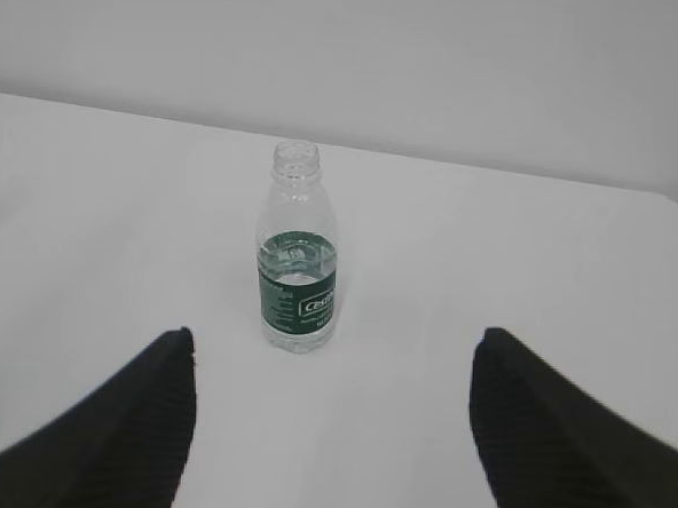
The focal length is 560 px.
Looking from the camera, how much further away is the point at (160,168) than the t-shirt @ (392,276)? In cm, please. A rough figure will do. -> I can't spot any t-shirt.
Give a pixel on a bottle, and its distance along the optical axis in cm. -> (299,254), 39 cm
